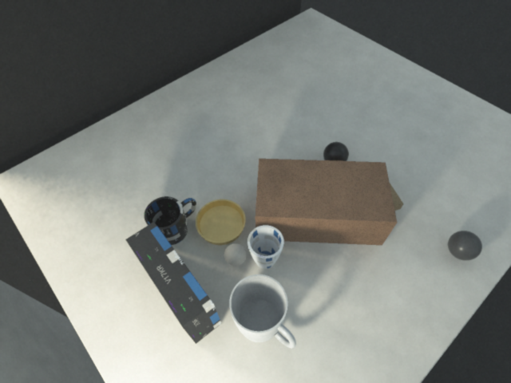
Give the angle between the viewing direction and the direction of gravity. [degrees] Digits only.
34
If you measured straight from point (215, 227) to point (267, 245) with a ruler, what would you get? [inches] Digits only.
5
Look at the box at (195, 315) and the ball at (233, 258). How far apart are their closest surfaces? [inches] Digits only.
3
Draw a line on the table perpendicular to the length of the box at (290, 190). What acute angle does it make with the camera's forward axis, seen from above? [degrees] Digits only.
3
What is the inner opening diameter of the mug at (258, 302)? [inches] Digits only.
3
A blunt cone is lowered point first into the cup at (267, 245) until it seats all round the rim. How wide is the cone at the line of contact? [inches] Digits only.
2
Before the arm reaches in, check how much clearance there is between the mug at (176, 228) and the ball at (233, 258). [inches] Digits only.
4
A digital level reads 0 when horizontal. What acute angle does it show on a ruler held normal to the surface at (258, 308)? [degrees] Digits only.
90
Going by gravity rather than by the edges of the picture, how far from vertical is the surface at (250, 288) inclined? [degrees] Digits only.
4
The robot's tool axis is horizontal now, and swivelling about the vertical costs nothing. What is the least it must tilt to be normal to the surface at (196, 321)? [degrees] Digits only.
1
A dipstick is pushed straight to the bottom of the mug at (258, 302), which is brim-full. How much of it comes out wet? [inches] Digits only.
4
